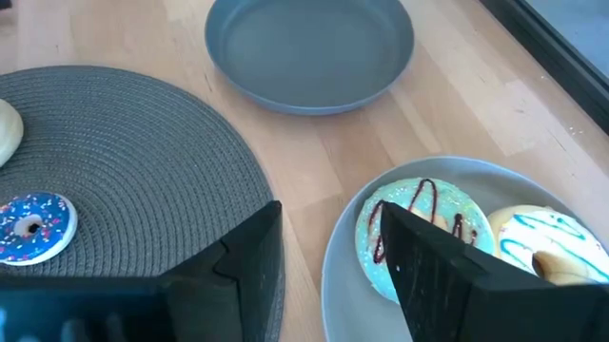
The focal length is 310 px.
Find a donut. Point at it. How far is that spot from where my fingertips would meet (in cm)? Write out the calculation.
Where the fingertips would meet: at (335, 223), depth: about 10.9 cm
Donut: at (39, 218), depth: about 20.1 cm
Ahead = object depth - fingertip depth = 20.1 - 10.9 = 9.2 cm
Right of the fingertips: about -18.6 cm
Down from the fingertips: about 1.3 cm
Distance = sqrt(ahead^2 + right^2 + down^2) = sqrt(9.2^2 + (-18.6)^2 + 1.3^2) = 20.8 cm
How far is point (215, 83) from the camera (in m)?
0.281
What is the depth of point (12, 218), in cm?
19.9
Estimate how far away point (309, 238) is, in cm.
21.9
